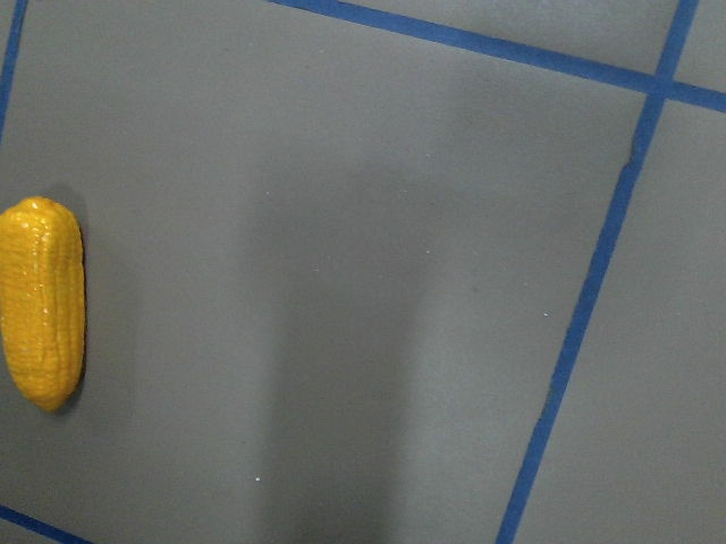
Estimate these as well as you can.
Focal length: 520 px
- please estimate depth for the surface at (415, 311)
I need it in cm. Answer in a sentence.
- It's about 32.5 centimeters away.
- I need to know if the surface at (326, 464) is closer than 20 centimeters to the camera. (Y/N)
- N
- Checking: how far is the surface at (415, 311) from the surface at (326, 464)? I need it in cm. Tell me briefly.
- Just about 11.8 centimeters.
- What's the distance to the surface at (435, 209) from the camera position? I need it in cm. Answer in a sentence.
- Its depth is about 31.8 centimeters.
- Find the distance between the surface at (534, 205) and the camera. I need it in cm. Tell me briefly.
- Estimated at 30.9 centimeters.
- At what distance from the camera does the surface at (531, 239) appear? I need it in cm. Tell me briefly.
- Maybe 31.1 centimeters.
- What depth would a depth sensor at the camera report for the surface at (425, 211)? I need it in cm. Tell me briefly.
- Looks like 31.9 centimeters.
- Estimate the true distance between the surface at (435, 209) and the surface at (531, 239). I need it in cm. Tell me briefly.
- 6.0 centimeters or so.
